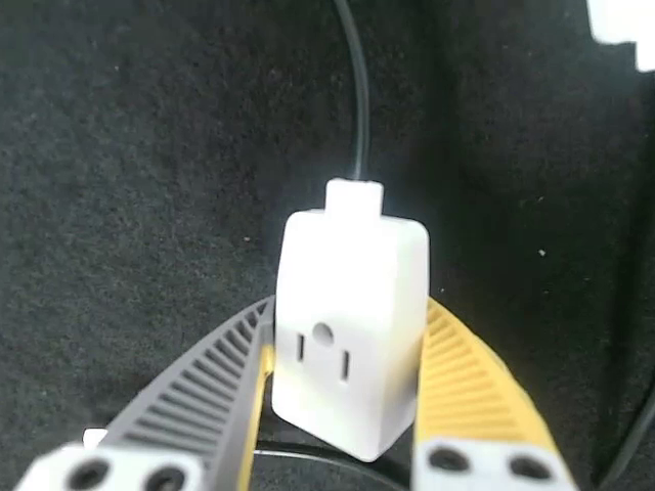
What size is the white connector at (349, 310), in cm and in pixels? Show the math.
Real span ≈ 6.0 cm
Endpoints: (336, 446), (363, 183)
Apparent span = √((363 − 336)² + (446 − 183)²) = 264 px
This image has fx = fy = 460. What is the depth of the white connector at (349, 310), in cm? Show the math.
Depth = focal length × real span / apparent span = 460 × 6.0 / 264 = 10.5 cm
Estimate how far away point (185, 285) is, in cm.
13.8
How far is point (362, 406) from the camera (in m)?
0.103
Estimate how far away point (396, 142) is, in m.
0.122
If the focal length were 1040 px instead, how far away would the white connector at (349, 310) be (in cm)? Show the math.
Depth = focal length × real span / apparent span = 1040 × 6.0 / 264 = 23.6 cm
